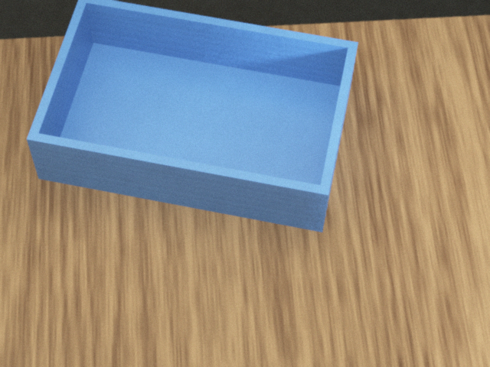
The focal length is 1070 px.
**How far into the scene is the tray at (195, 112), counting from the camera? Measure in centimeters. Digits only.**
46.3

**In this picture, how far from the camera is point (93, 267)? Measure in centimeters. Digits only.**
42.8

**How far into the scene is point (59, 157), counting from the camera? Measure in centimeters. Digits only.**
42.9

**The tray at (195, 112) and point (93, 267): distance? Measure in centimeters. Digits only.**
8.3

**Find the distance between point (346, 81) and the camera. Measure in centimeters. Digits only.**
43.8

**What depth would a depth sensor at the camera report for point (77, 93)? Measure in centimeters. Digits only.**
46.7

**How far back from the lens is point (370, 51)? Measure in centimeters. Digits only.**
48.4

